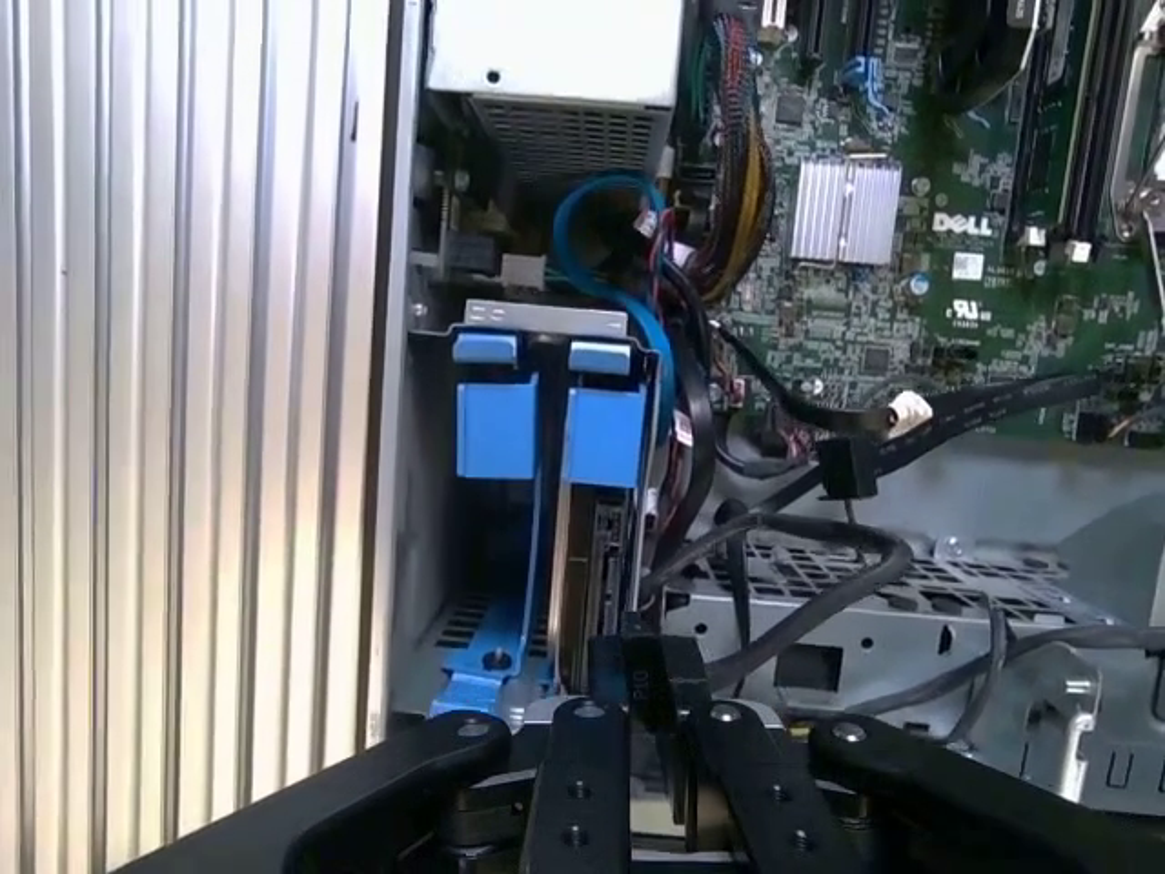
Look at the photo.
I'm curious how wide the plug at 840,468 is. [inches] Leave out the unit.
0.5
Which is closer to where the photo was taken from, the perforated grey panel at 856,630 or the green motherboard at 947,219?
perforated grey panel
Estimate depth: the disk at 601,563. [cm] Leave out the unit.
20.7
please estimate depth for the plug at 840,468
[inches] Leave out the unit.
6.2
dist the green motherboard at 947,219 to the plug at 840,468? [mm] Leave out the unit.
216
